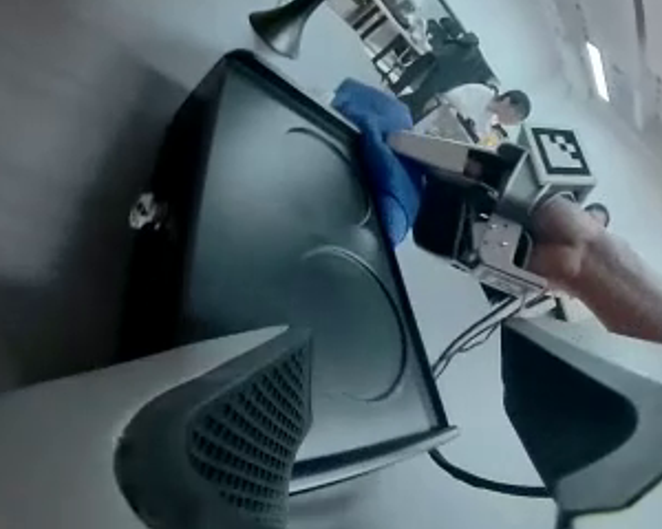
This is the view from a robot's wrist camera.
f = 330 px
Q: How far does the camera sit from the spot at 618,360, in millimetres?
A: Roughly 70 millimetres from the viewpoint.
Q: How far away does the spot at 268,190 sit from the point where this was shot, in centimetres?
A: The spot at 268,190 sits about 18.1 centimetres away.
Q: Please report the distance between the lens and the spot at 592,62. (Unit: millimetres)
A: 2759 millimetres from the camera.
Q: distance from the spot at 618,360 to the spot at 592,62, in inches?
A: Looks like 186.9 inches.
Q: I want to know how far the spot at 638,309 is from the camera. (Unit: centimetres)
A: Close to 21.1 centimetres.
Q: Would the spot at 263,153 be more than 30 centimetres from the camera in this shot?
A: No
